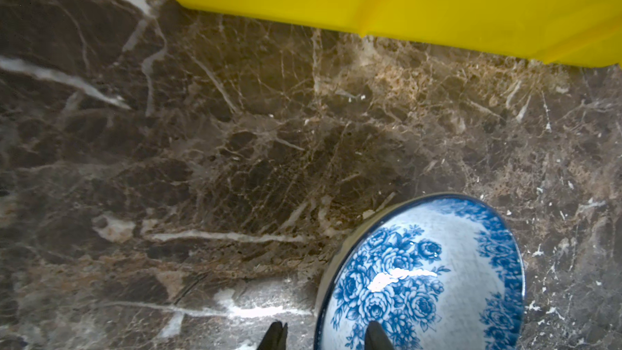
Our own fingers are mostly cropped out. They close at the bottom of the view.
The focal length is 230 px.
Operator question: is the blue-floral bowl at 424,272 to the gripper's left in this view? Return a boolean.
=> False
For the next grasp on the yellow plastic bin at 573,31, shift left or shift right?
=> The yellow plastic bin at 573,31? right.
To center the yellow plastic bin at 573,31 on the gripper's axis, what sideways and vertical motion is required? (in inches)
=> You'd move 6.0 inches right and 4.4 inches up.
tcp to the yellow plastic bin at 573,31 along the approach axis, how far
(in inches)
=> 4.2 inches from the fingertips.
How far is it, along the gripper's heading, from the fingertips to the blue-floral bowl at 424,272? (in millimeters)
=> Roughly 53 millimeters ahead of the tips.
